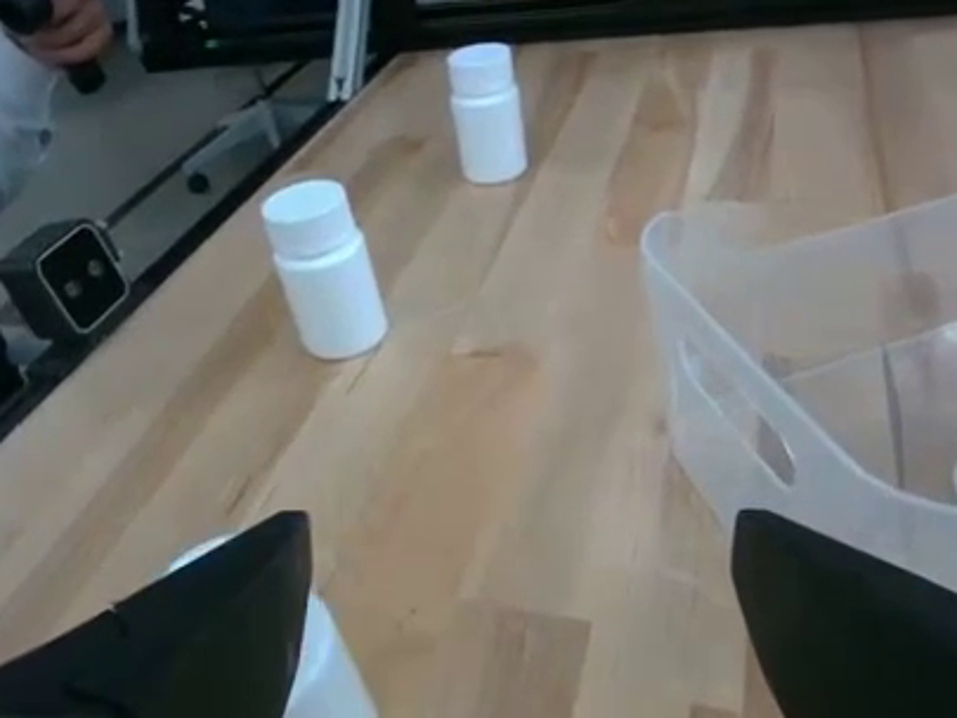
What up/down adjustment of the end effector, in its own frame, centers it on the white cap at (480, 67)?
3.6 inches up.
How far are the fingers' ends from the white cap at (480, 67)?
15.1 inches.
